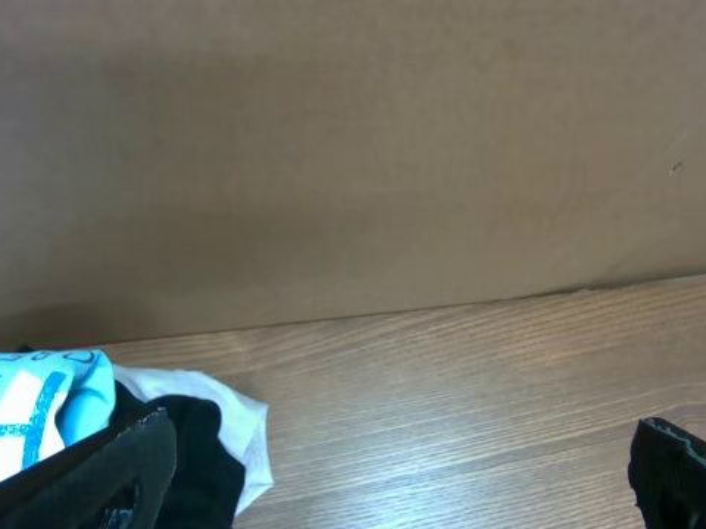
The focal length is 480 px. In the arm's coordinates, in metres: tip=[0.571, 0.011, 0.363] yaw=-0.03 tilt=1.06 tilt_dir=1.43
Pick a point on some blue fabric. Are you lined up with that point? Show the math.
Blue fabric: pixel (24, 403)
Going straight down, the gripper lands: below the image
Error right in the image ≈ -0.155 m
Error up in the image ≈ 0.047 m
Image right, in the arm's axes = (cos(yaw), sin(yaw)) = (cos(-0.03), sin(-0.03)) = (1.000, -0.030)
Image up, in the arm's axes = (-sin(yaw), cos(yaw)) = (0.030, 1.000)
Move = error right × image right + error up × image up = -0.155 × (1.000, -0.030) + 0.047 × (0.030, 1.000) = (-0.154, 0.052) m
Target = tip + move = (0.571, 0.011) + (-0.154, 0.052) = (0.417, 0.063) m
Distance to move = √((-0.154)² + 0.052²) = 0.163 m
Lined up (within 0.02 m)? 0.163 ≥ 0.02, so no
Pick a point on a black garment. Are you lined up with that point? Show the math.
Black garment: pixel (206, 485)
Going straight down, the gripper lands: below the image
Error right in the image ≈ -0.079 m
Error up in the image ≈ 0.030 m
Image right, in the arm's axes = (cos(yaw), sin(yaw)) = (cos(-0.03), sin(-0.03)) = (1.000, -0.030)
Image up, in the arm's axes = (-sin(yaw), cos(yaw)) = (0.030, 1.000)
Move = error right × image right + error up × image up = -0.079 × (1.000, -0.030) + 0.030 × (0.030, 1.000) = (-0.078, 0.032) m
Target = tip + move = (0.571, 0.011) + (-0.078, 0.032) = (0.493, 0.043) m
Distance to move = √((-0.078)² + 0.032²) = 0.084 m
Lined up (within 0.02 m)? 0.084 ≥ 0.02, so no
